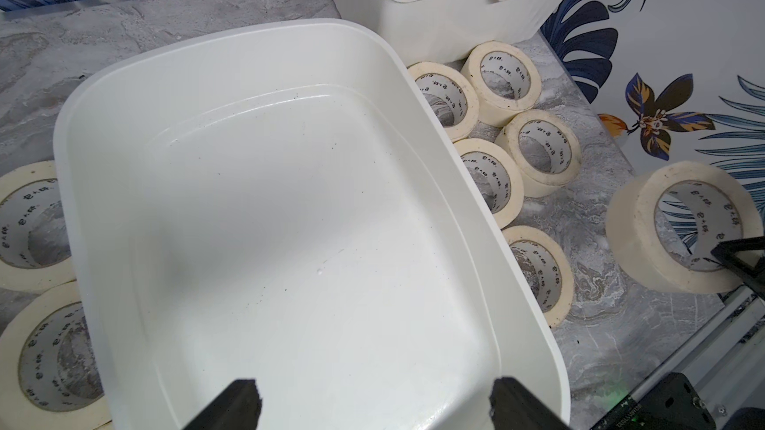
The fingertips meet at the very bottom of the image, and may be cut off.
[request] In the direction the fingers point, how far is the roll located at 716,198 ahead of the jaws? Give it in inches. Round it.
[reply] 8 inches
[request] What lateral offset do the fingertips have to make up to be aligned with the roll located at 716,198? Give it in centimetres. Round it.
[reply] right 33 centimetres
